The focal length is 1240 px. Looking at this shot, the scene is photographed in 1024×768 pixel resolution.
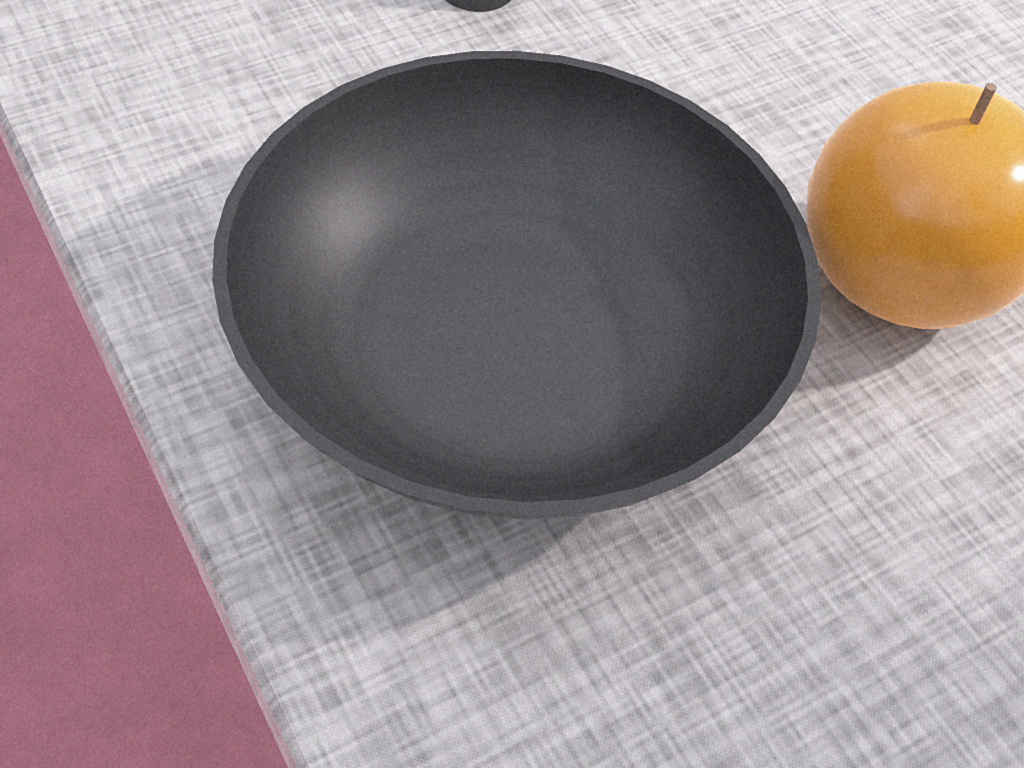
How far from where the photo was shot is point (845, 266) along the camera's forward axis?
0.296 meters

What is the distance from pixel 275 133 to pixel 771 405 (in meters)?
0.133

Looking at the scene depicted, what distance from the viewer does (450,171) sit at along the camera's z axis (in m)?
0.324

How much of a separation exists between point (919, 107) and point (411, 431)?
0.139 m

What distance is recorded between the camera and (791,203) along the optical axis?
11.61 inches

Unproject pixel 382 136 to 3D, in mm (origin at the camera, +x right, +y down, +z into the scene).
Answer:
(-33, -63, 316)

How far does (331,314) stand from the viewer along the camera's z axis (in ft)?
0.981

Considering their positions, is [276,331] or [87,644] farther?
[87,644]

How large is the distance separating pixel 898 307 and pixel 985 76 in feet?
0.409

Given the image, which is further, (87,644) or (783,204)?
(87,644)

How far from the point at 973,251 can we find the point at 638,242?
8.2 cm

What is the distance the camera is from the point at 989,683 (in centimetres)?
26.4

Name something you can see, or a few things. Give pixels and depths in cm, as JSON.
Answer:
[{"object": "bowl", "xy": [516, 283], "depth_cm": 31.4}]

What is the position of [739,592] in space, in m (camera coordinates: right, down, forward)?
(0.050, 0.046, 0.272)

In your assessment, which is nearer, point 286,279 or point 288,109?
point 286,279

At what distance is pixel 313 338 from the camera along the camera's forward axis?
0.291 metres

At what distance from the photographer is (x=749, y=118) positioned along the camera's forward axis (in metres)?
0.361

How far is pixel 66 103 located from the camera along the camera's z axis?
0.346m
